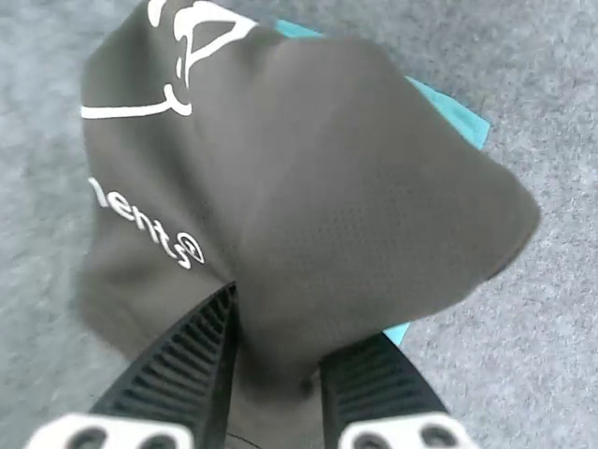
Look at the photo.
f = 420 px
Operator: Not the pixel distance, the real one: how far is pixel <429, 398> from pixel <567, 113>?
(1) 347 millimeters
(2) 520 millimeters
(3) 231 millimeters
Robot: 3
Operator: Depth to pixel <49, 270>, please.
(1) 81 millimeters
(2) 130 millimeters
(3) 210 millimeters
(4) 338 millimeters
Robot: 3
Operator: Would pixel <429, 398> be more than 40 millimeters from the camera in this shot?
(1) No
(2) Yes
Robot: 2
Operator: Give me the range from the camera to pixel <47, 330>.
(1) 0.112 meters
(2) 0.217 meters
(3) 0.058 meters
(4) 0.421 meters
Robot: 2
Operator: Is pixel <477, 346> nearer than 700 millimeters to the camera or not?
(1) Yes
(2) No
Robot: 1
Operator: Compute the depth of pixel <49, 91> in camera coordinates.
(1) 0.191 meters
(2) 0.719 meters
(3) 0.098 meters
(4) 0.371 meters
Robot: 1
